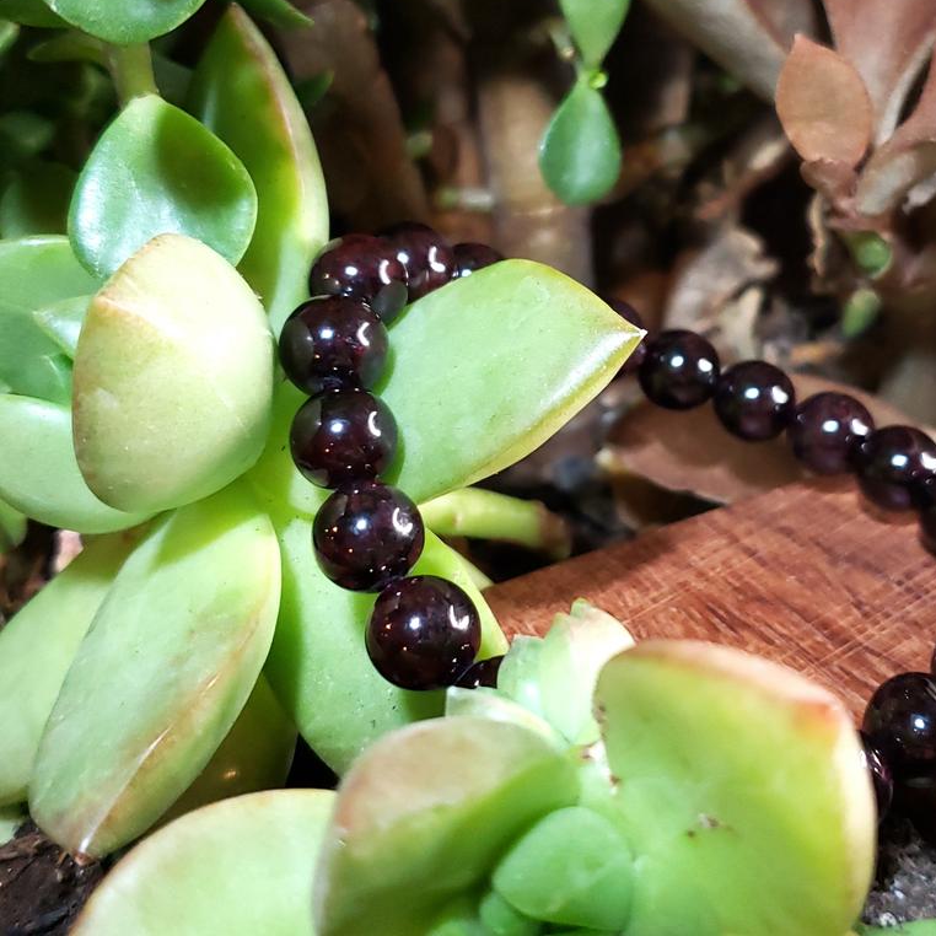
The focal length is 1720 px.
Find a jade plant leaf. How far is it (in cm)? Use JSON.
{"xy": [159, 676], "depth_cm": 11.4}
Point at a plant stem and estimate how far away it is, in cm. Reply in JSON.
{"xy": [498, 520], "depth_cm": 14.6}
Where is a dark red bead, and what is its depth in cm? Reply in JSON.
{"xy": [423, 633], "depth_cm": 11.7}
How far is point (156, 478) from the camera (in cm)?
11.3
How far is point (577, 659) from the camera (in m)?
0.11
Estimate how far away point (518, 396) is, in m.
0.12
